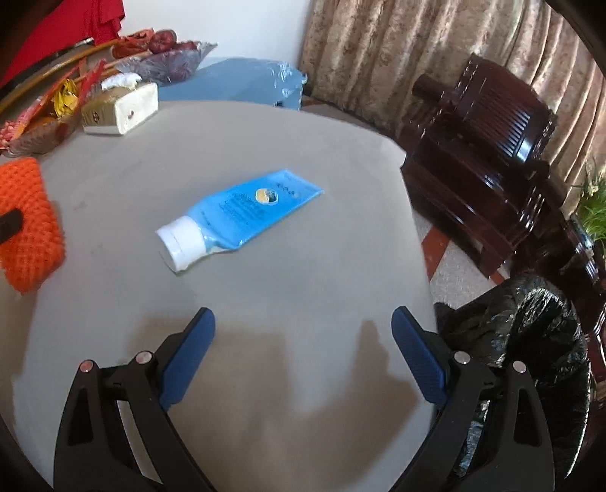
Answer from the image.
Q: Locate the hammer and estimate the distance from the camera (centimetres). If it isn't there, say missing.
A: missing
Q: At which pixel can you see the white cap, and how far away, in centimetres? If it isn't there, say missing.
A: [182, 243], 13 cm
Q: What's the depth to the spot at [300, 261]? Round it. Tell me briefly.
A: From the lens, the spot at [300, 261] is about 15 cm away.
